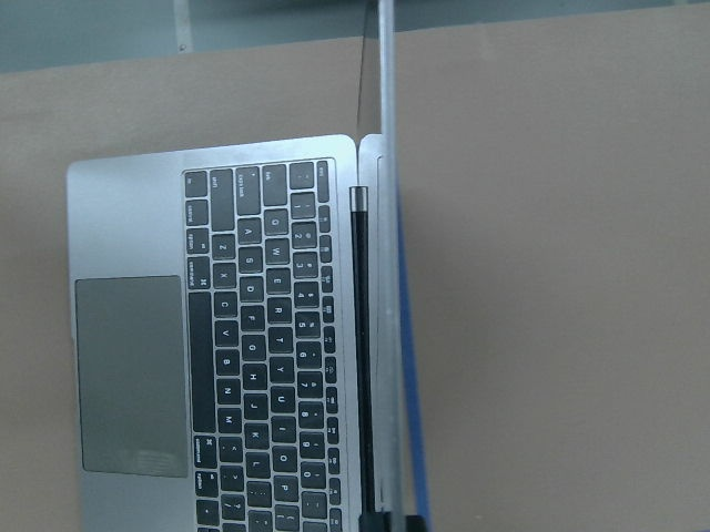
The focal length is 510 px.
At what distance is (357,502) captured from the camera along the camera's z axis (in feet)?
1.172

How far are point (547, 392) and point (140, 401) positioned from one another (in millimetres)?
296

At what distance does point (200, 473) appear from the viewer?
1.192 feet

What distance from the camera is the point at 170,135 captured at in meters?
0.380

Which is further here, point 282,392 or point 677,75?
point 677,75

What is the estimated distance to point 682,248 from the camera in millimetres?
382

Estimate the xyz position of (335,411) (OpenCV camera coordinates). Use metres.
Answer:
(-0.014, 0.100, 0.359)

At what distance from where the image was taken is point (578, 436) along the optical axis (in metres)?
0.381

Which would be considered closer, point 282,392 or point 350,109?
point 282,392

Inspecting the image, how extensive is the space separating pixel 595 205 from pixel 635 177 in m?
0.036

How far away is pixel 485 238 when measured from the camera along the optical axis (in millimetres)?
383

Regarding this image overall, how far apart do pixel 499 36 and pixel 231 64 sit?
20.1cm

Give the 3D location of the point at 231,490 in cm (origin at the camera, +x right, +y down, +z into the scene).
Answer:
(-8.7, 15.6, 36.1)

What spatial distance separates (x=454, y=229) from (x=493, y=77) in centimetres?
11.8

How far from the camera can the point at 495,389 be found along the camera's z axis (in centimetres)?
38.1

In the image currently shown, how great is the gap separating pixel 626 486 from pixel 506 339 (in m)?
0.140

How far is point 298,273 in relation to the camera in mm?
361

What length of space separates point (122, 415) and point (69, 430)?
4.4 cm

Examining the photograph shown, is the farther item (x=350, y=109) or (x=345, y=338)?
(x=350, y=109)

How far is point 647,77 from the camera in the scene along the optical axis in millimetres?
383

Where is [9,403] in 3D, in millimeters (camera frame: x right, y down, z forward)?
(-254, 100, 377)
